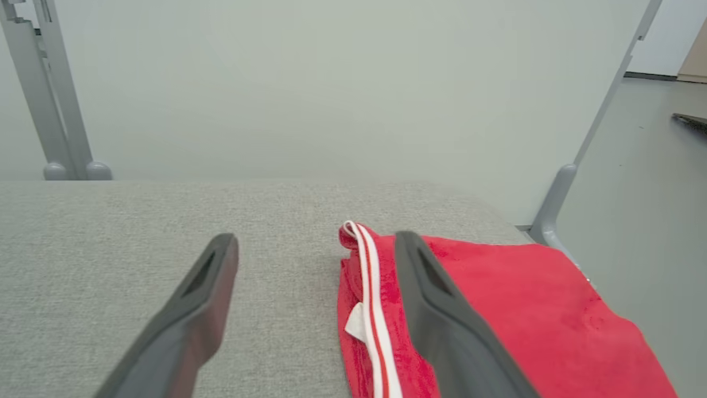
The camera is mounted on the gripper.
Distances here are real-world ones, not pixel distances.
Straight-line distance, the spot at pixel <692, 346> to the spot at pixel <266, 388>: 975 mm.
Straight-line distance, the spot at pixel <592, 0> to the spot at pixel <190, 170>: 732 mm.
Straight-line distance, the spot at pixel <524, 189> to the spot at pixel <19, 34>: 945 mm.
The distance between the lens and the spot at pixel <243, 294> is 263 mm.
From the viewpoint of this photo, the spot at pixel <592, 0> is 693 mm away.
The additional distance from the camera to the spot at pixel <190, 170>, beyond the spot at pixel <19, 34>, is 171 mm.
